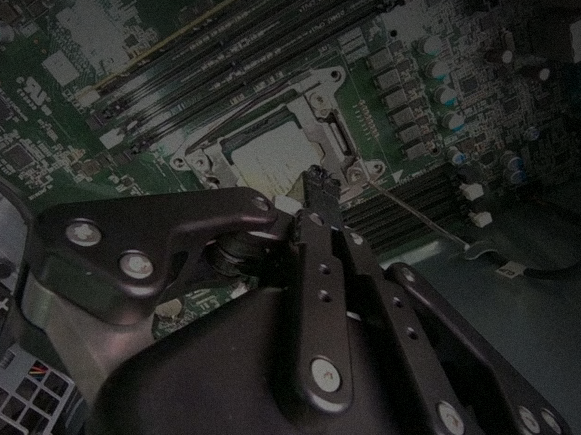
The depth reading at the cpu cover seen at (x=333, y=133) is 0.189m.
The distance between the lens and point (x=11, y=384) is 0.224m.
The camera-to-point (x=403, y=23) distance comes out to 0.169m.
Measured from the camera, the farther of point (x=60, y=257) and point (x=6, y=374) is point (x=6, y=374).
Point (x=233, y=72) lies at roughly 0.176m from the camera.
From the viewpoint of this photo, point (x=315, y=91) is 0.178m away.
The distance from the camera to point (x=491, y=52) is 0.175m.
